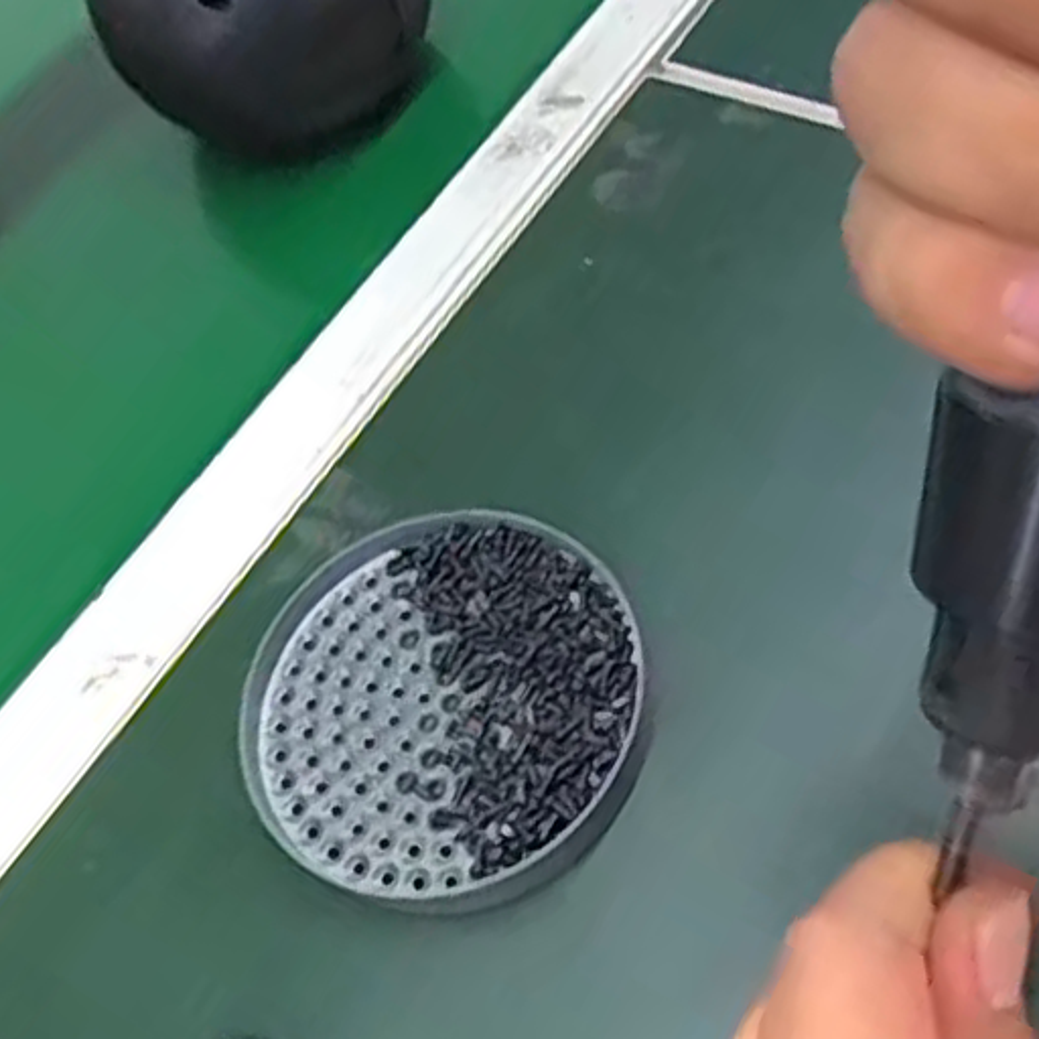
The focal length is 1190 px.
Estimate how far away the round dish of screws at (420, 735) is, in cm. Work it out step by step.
Edge pixels: (240, 711), (651, 711)
Physical size ≈ 11.8 cm
Size in pixels = 651 − 240 = 411 px
Depth = focal length × physical size / size in pixels = 1190 × 11.8 / 411 = 34.2 cm
